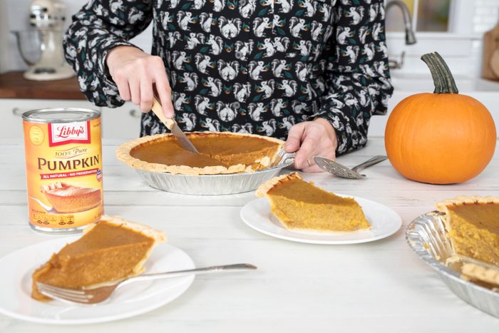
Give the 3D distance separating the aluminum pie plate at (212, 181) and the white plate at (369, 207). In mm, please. My estimate is 194 millimetres.
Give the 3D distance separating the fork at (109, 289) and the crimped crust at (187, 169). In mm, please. My estimate is 286 millimetres.
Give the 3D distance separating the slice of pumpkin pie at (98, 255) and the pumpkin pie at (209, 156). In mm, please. My estimate is 371 millimetres.
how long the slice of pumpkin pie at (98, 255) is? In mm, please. My estimate is 130 millimetres.
